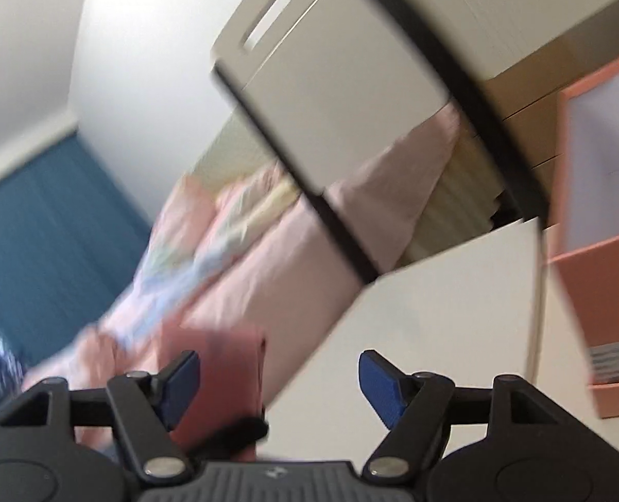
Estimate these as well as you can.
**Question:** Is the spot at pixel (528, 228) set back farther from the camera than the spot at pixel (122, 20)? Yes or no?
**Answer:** No.

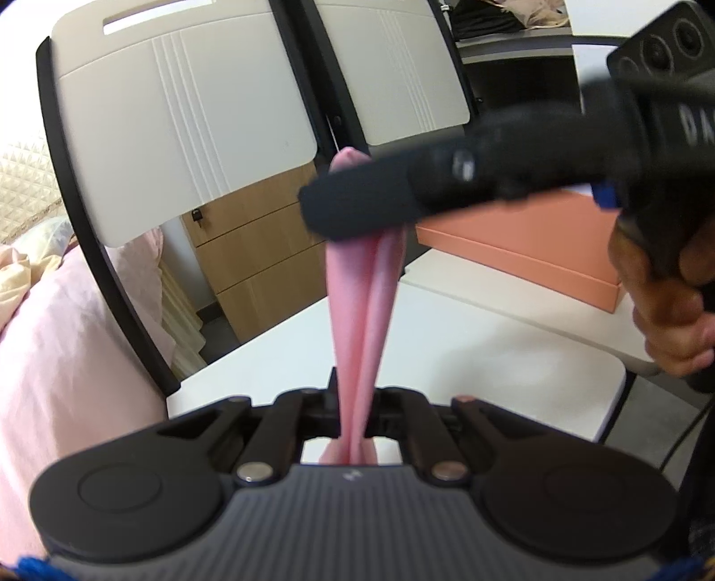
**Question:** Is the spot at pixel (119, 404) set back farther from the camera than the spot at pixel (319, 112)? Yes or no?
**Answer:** No.

